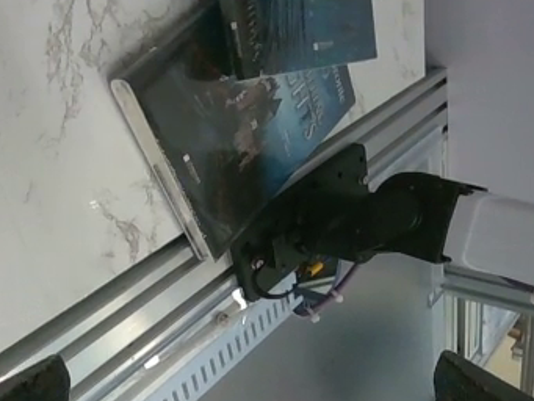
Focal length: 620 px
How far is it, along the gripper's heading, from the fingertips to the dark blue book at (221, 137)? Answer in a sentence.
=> Measured along the approach axis, the fingertips are short of the dark blue book at (221, 137) by 26.7 centimetres.
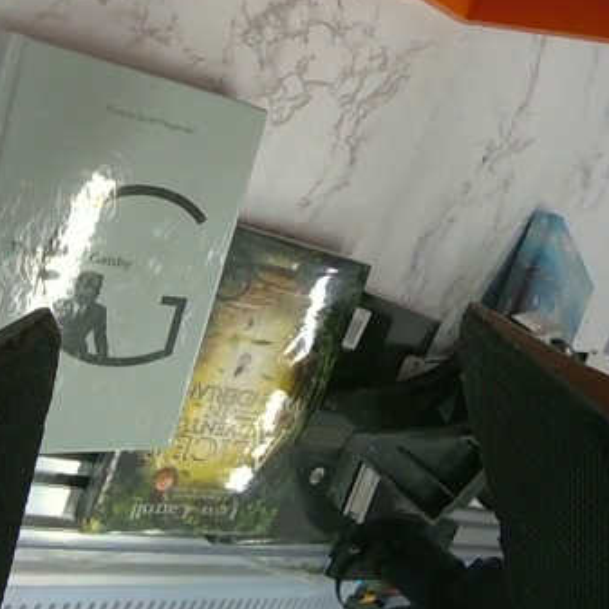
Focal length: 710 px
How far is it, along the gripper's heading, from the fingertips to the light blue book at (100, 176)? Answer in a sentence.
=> Measured along the approach axis, the fingertips are short of the light blue book at (100, 176) by 17.4 centimetres.
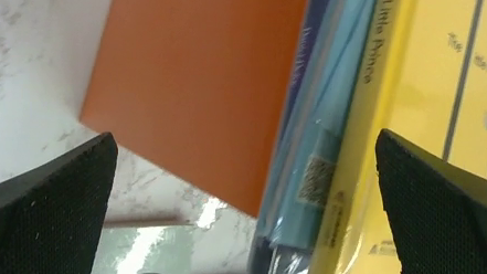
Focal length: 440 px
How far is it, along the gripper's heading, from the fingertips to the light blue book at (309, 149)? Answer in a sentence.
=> Measured along the approach axis, the fingertips are short of the light blue book at (309, 149) by 1.3 centimetres.
